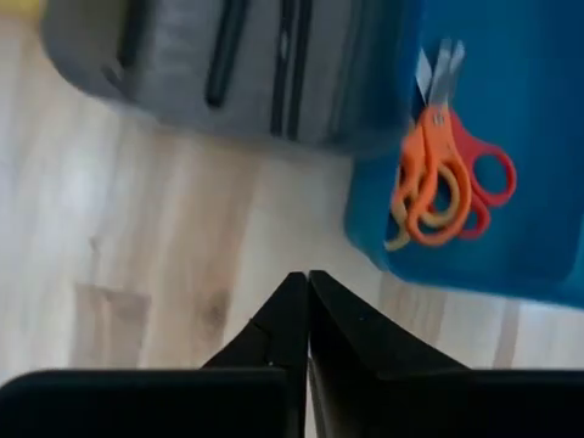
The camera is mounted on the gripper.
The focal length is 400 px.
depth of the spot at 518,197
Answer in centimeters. Approximately 26 cm
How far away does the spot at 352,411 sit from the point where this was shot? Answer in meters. Approximately 0.07 m
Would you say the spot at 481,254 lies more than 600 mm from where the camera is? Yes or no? No
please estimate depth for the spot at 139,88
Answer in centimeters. Approximately 21 cm
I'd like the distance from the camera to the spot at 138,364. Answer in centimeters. Approximately 21 cm
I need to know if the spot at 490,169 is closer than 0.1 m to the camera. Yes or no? No
